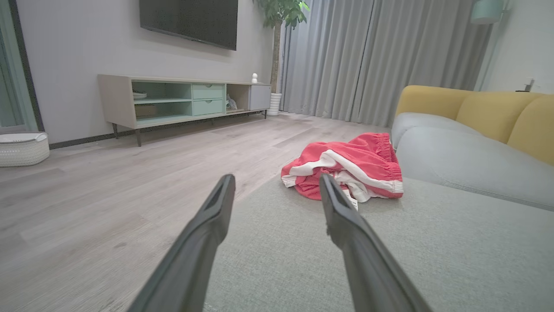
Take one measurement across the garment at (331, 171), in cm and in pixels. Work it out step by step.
Real span ≈ 21.4 cm
Endpoints: (281, 178), (397, 163)
Span in pixels = sqrt((397 - 281)^2 + (178 - 163)^2) = 117 px
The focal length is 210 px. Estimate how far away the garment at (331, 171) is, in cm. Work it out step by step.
Depth = focal length * real span / span in pixels = 210 * 21.4 / 117 = 38.4 cm
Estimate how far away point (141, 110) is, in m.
1.80
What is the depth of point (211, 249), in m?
0.08
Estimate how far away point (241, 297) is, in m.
0.21
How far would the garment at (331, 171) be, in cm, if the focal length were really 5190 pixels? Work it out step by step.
Depth = focal length * real span / span in pixels = 5190 * 21.4 / 117 = 949.3 cm
